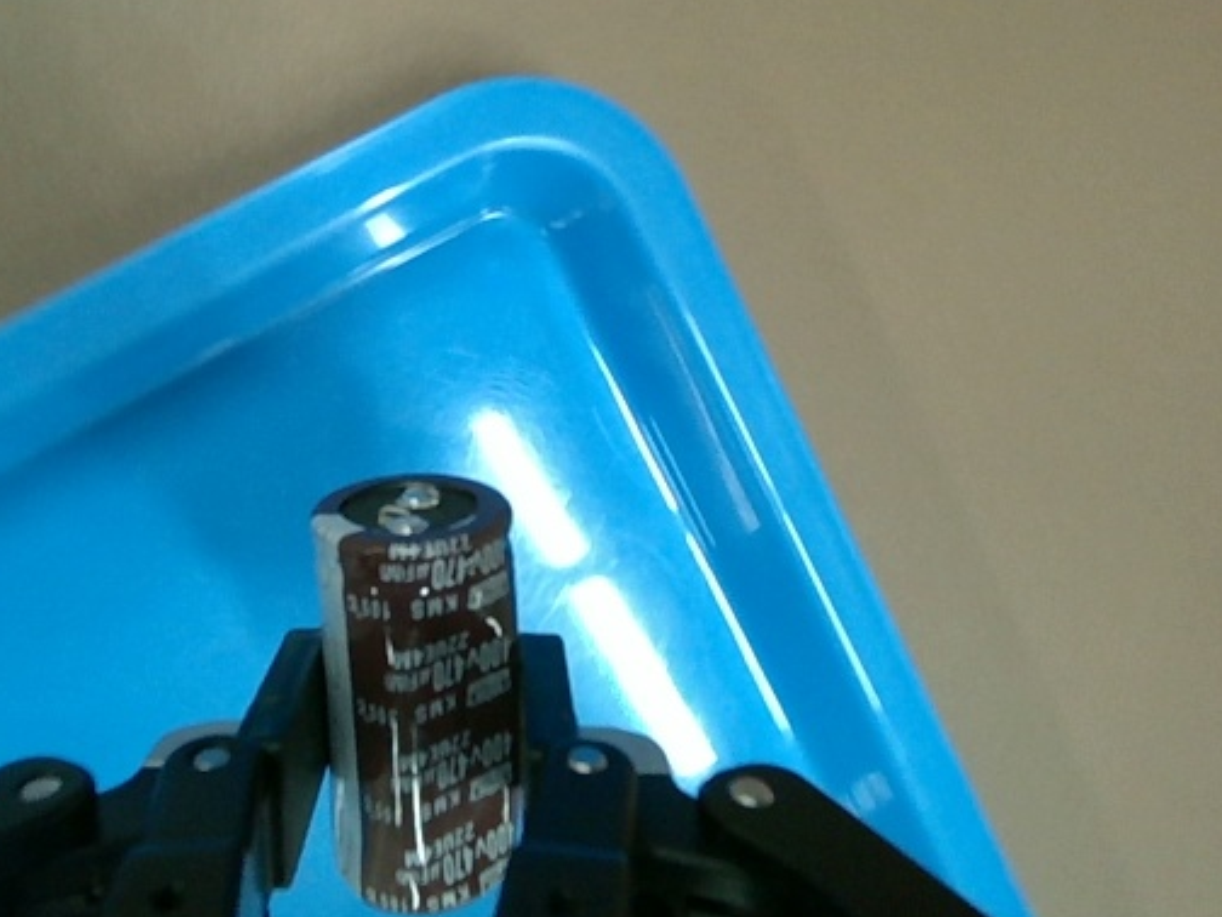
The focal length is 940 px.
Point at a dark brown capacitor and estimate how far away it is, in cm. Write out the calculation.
Location: (418, 675)
Endpoints: (327, 700), (516, 690)
Size in pixels = sqrt((516 - 327)^2 + (700 - 690)^2) = 189 px
Physical size ≈ 2.8 cm
Distance = focal length * physical size / size in pixels = 940 * 2.8 / 189 = 13.9 cm
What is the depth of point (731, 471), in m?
0.202
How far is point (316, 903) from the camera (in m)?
0.217
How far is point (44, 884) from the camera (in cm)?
10.3
